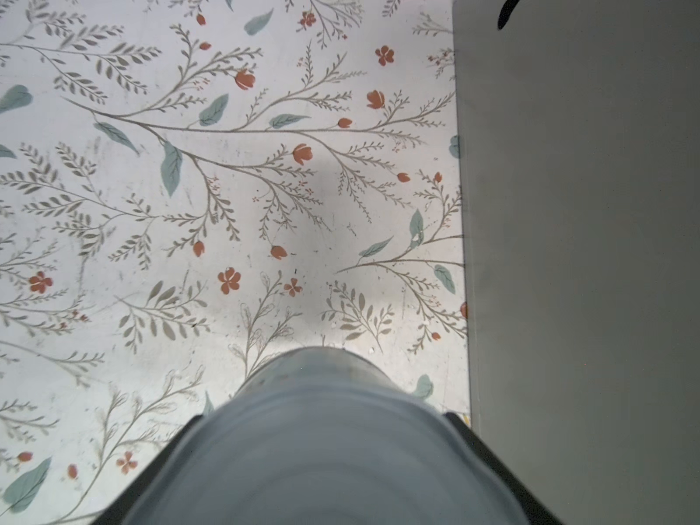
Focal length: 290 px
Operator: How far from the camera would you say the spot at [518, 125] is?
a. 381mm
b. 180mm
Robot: b
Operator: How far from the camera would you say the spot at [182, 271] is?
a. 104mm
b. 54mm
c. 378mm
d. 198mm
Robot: d
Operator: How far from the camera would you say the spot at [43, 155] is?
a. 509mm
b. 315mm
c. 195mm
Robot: c
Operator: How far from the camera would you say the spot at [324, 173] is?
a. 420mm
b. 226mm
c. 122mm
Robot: b
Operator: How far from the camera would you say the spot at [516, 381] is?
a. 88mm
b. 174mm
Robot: b
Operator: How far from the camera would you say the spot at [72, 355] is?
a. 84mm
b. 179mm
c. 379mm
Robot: b
